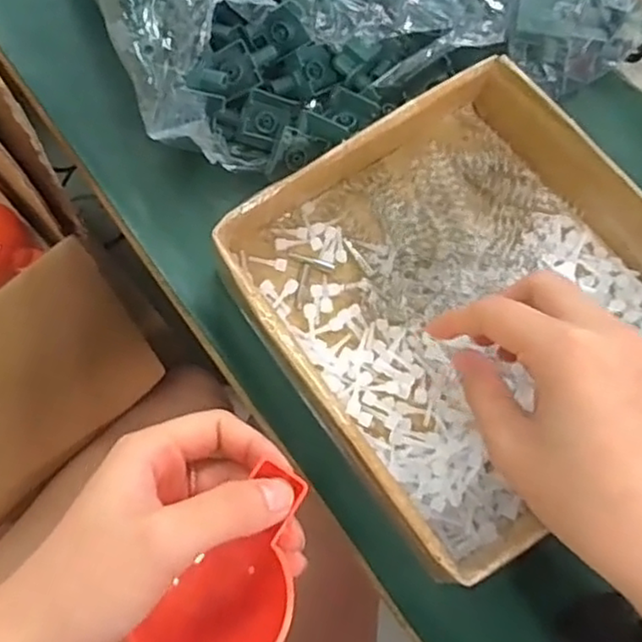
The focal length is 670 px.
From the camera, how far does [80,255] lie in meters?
0.450

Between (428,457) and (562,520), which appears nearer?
(562,520)

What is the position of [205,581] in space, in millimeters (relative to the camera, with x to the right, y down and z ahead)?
(-48, 103, 279)

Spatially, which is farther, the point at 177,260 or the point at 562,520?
the point at 177,260

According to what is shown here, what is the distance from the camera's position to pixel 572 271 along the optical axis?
0.359m

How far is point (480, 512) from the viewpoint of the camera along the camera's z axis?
0.320 metres

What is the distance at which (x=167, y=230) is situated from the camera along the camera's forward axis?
361 millimetres

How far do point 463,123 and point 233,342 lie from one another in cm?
18.6

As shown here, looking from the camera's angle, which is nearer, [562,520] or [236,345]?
[562,520]

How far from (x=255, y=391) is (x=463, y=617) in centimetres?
13.5

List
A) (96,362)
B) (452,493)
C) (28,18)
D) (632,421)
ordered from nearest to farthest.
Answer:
(632,421) → (452,493) → (28,18) → (96,362)

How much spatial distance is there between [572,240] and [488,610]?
18.7 cm

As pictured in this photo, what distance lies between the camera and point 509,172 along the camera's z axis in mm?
365

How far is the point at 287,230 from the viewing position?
0.353 m

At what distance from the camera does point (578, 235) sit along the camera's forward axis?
0.371 metres

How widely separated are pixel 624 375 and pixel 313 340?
14.1cm

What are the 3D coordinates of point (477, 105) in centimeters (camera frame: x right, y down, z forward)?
(9.1, -12.8, 39.1)

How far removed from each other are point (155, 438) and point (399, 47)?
26.1cm

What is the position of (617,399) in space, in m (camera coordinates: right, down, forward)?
(0.100, 0.025, 0.244)

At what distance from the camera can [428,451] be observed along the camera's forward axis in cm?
32.3

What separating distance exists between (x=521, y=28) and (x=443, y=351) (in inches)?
7.87

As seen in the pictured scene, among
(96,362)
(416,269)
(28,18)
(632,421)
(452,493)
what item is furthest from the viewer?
(96,362)

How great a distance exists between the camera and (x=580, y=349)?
0.817ft
